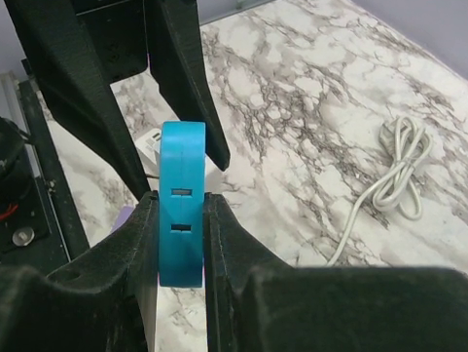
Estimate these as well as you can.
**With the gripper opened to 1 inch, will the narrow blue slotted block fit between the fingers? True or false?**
True

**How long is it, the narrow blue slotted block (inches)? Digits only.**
2.3

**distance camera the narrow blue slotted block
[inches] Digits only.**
5.4

